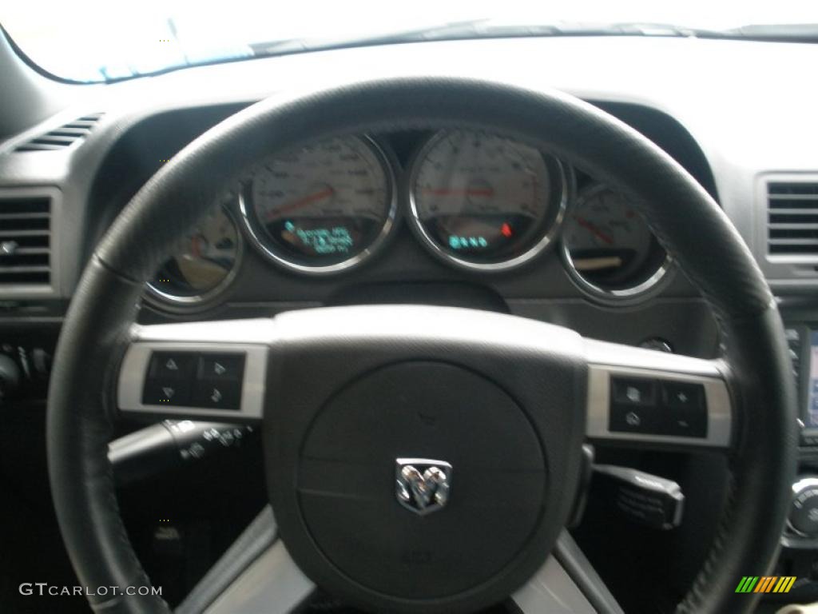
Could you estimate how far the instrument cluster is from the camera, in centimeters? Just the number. 89.9
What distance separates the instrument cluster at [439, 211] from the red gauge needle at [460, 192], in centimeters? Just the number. 2.0
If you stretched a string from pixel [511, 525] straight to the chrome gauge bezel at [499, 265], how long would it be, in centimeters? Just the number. 23.6
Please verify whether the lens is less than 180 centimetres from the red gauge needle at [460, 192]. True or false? True
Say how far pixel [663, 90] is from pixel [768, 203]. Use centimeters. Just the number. 10.2
